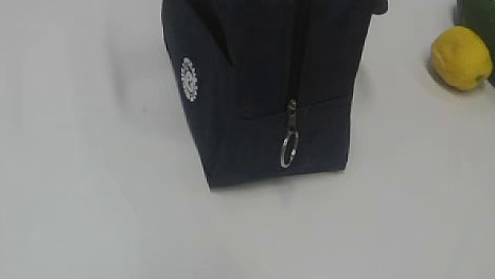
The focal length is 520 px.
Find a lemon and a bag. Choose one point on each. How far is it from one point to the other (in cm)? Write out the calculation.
Lemon: pixel (461, 57), depth ~ 47.2 cm
Bag: pixel (263, 66), depth ~ 32.7 cm
Difference across the image ~ 19.7 cm
Depth difference = 47.2 - 32.7 = 14.5 cm
Distance = sqrt(difference across the image**2 + depth difference**2) = sqrt(19.7**2 + 14.5**2) = 24.5 cm
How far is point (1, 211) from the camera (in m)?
0.401
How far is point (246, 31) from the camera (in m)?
0.309
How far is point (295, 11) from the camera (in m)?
0.310
